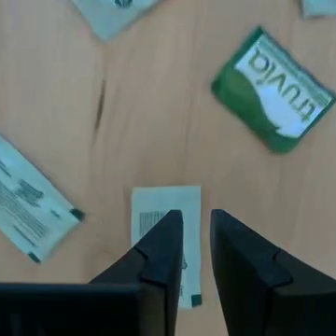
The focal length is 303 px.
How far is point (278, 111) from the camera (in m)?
0.146
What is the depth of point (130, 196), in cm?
14.8
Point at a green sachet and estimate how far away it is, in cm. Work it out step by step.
Location: (274, 90)
Edge pixels: (231, 57), (310, 128)
Apparent span = sqrt((310 - 231)^2 + (128 - 57)^2) = 106 px
Actual span: about 5.2 cm
Depth = focal length * actual span / apparent span = 303 * 5.2 / 106 = 14.9 cm
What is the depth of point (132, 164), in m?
0.147
